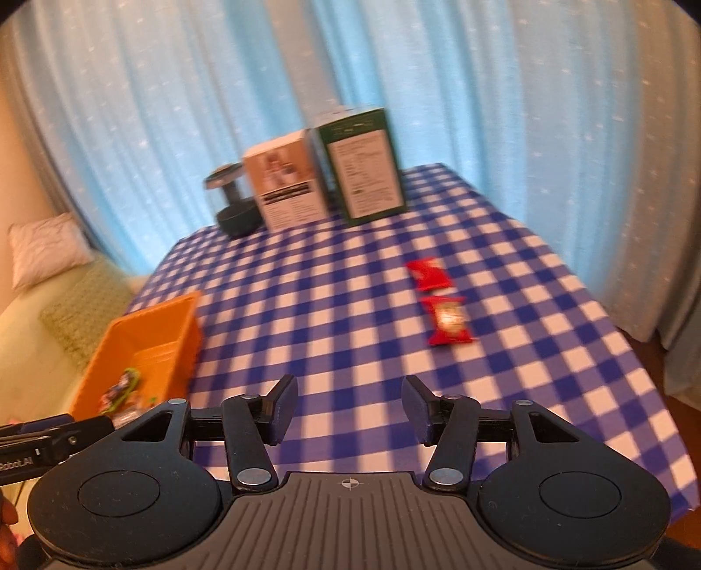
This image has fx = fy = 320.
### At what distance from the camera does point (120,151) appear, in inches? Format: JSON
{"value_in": 38.7}

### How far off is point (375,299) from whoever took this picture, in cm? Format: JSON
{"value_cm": 45.2}

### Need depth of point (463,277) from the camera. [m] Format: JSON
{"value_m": 0.434}

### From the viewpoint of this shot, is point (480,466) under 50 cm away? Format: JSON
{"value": true}

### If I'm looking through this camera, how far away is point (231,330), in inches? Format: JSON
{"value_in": 19.2}

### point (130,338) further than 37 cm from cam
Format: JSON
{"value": true}

